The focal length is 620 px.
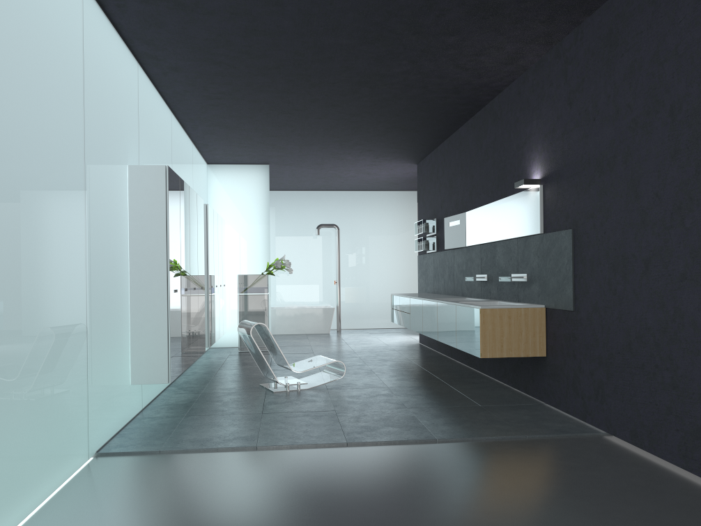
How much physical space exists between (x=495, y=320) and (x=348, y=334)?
8995 millimetres

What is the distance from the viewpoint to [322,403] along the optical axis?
6921 millimetres

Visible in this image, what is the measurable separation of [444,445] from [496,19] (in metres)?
3.89

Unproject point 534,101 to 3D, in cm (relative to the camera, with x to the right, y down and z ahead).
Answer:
(207, -182, 700)

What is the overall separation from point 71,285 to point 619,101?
4.63 metres

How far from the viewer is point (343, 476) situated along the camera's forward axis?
14.4 ft

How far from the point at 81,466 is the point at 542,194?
205 inches

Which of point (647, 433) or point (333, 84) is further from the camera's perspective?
point (333, 84)

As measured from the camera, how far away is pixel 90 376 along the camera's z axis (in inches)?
194

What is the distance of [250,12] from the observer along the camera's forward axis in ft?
18.2

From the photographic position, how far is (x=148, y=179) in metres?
6.26

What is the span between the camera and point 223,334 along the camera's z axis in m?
11.5

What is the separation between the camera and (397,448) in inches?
202

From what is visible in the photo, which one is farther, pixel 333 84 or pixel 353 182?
pixel 353 182

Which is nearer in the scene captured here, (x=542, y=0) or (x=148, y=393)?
(x=542, y=0)

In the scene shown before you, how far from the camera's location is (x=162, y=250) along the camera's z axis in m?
6.25

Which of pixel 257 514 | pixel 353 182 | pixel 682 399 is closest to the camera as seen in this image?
pixel 257 514

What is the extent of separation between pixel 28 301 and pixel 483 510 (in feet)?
10.0

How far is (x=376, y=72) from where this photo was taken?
723 centimetres

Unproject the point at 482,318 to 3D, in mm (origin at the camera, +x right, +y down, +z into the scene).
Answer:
(1417, 599, 6621)

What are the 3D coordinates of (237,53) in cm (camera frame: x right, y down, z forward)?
(-119, -221, 655)

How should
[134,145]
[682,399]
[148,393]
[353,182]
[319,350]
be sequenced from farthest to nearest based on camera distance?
[353,182]
[319,350]
[148,393]
[134,145]
[682,399]

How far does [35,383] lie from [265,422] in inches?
102
